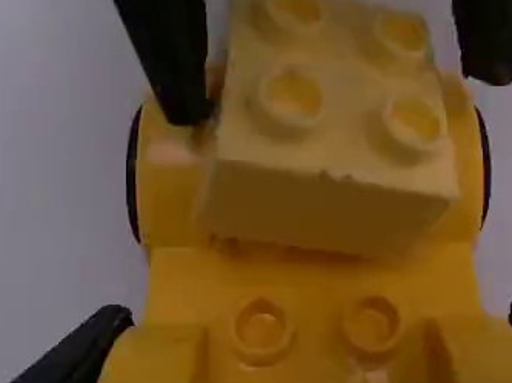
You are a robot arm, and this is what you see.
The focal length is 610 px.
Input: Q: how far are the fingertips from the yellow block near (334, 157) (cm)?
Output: Approximately 3.4 cm.
